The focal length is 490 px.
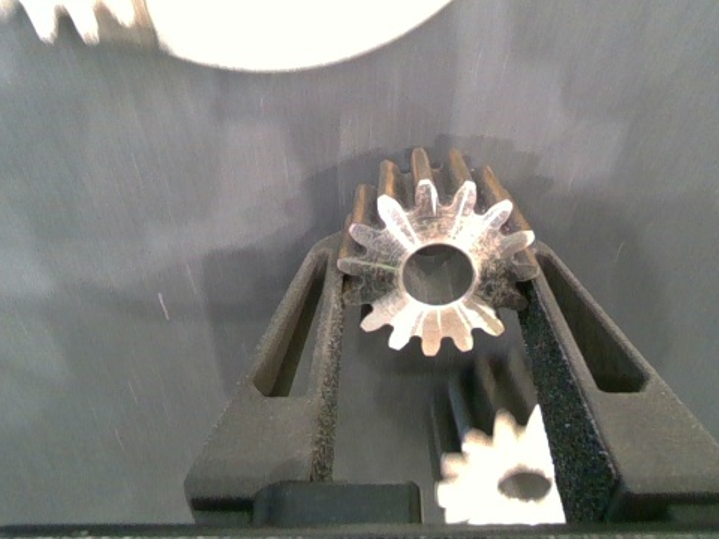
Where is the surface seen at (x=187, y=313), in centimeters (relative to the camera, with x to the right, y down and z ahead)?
(-5.2, 1.3, 15.0)

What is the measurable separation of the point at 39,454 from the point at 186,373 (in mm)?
65

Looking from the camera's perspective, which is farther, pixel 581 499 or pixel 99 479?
pixel 99 479

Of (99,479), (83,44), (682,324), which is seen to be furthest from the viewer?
(99,479)

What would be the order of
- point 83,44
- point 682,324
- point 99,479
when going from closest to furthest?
point 83,44
point 682,324
point 99,479

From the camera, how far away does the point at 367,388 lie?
0.520 ft

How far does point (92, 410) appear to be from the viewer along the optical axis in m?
0.165

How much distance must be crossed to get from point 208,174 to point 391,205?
0.059 m

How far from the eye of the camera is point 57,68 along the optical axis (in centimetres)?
12.4

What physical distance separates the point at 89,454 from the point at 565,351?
0.544 ft

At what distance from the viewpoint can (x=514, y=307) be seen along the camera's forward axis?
0.105 meters

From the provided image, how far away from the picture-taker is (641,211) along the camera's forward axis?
13.3 centimetres

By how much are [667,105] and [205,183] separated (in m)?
0.124

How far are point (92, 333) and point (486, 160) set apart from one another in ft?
0.423

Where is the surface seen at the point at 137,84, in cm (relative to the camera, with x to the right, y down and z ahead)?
(-5.6, -4.7, 12.5)

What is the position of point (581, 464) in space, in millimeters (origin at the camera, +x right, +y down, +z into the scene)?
(35, 30, 74)

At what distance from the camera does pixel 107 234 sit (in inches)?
5.56

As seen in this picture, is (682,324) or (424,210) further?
(682,324)

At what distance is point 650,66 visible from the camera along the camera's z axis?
0.118 meters

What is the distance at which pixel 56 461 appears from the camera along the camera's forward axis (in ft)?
0.573

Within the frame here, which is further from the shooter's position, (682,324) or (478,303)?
(682,324)

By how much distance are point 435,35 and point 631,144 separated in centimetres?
6.0

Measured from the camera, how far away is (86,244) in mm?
143
